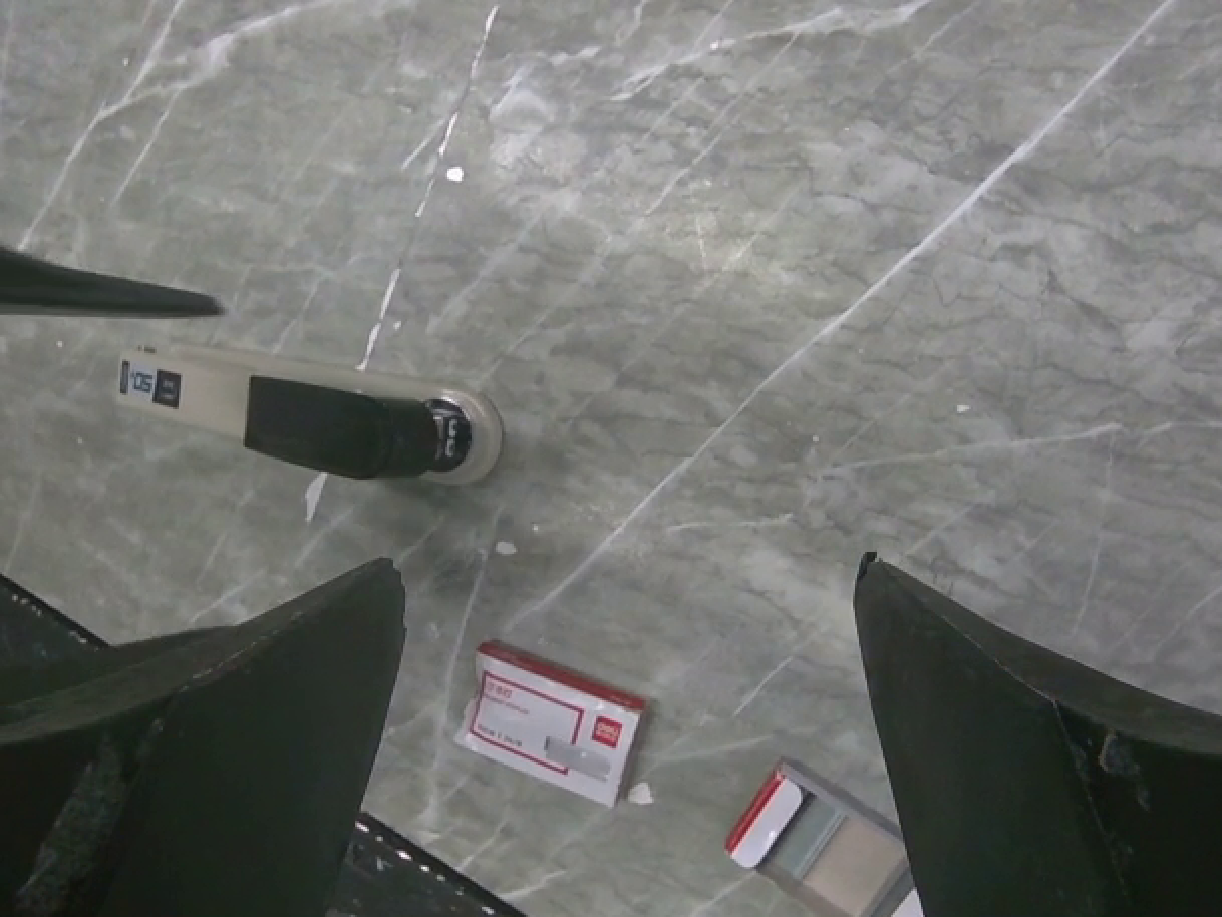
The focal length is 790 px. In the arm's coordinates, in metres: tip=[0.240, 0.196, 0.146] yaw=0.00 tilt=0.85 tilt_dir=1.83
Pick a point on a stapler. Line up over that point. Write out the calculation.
Stapler: pixel (350, 422)
Where the gripper would land: (754, 507)
Offset right in the image ~ -0.117 m
Offset up in the image ~ 0.030 m
Image right, in the arm's axes = (cos(yaw), sin(yaw)) = (cos(0.00), sin(0.00)) = (1.000, 0.000)
Image up, in the arm's axes = (-sin(yaw), cos(yaw)) = (0.000, 1.000)
Move = offset right * image right + offset up * image up = -0.117 * (1.000, 0.000) + 0.030 * (0.000, 1.000) = (-0.117, 0.030) m
New position = tip + move = (0.240, 0.196) + (-0.117, 0.030) = (0.123, 0.226) m
Distance to move = sqrt((-0.117)**2 + 0.030**2) = 0.121 m
Already lined up (within 0.02 m)? 0.121 >= 0.02, so no
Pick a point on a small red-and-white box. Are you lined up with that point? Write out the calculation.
Small red-and-white box: pixel (546, 721)
Where the gripper would land: (754, 507)
Offset right in the image ~ -0.074 m
Offset up in the image ~ -0.080 m
Image right, in the arm's axes = (cos(yaw), sin(yaw)) = (cos(0.00), sin(0.00)) = (1.000, 0.000)
Image up, in the arm's axes = (-sin(yaw), cos(yaw)) = (0.000, 1.000)
Move = offset right * image right + offset up * image up = -0.074 * (1.000, 0.000) + (-0.080) * (0.000, 1.000) = (-0.074, -0.080) m
New position = tip + move = (0.240, 0.196) + (-0.074, -0.080) = (0.166, 0.116) m
Distance to move = sqrt((-0.074)**2 + (-0.080)**2) = 0.109 m
Lined up (within 0.02 m)? 0.109 >= 0.02, so no
